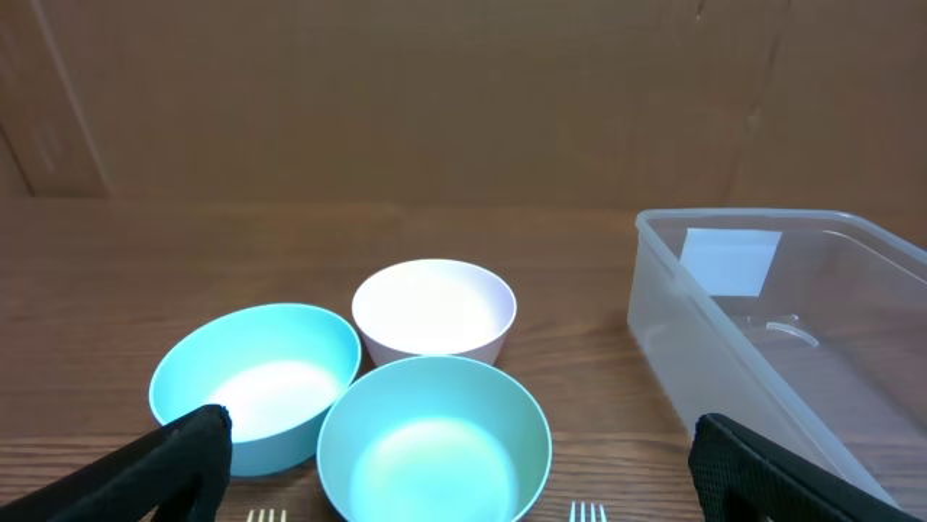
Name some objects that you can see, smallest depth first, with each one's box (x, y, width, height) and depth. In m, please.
light blue bowl: [317, 355, 235, 167]; 0.292 m
light blue bowl: [149, 303, 212, 173]; 0.335 m
white bowl: [352, 260, 165, 105]; 0.390 m
clear plastic bin: [629, 209, 298, 310]; 0.404 m

